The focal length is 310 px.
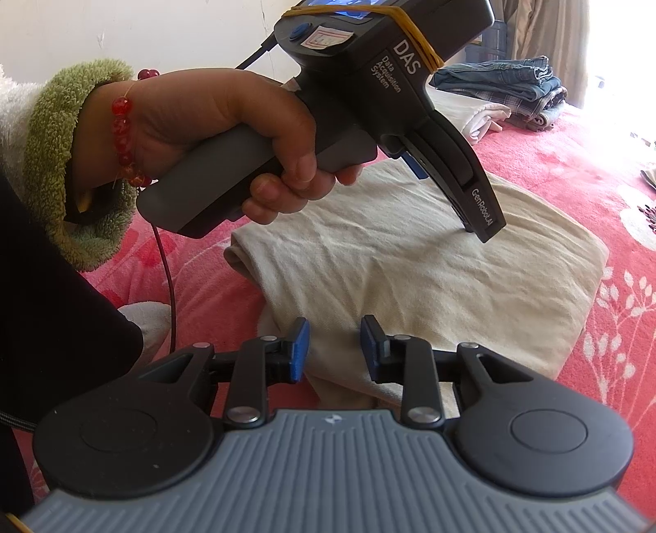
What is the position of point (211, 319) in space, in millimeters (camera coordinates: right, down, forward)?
(-97, 51, 227)

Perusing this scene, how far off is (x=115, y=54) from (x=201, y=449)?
1.18 meters

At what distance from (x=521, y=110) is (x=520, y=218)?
381 mm

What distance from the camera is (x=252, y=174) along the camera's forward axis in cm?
13.6

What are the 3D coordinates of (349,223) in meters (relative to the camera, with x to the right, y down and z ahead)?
(0.011, -0.023, 0.220)

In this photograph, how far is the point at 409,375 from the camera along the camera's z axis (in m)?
0.07

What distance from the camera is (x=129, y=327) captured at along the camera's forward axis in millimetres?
212

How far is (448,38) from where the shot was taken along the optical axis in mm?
89

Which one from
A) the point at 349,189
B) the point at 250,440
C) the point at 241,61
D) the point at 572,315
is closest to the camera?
the point at 250,440

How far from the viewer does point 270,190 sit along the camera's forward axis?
14.2 centimetres

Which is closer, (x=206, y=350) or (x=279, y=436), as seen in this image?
(x=279, y=436)

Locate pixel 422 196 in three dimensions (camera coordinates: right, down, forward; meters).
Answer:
(0.075, -0.049, 0.246)

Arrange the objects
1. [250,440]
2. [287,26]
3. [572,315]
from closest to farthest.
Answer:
[250,440]
[287,26]
[572,315]

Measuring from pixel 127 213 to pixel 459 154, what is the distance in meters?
0.21

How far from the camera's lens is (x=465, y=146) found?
0.390 ft

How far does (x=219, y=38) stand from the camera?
835 millimetres

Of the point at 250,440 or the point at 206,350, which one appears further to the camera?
the point at 206,350

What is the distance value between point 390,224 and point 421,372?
0.15m

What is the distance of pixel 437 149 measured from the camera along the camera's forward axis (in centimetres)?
12.1

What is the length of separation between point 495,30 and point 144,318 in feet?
6.31

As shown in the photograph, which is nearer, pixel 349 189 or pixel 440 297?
pixel 440 297

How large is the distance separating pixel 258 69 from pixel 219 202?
3.646 feet

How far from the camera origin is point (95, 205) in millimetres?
157
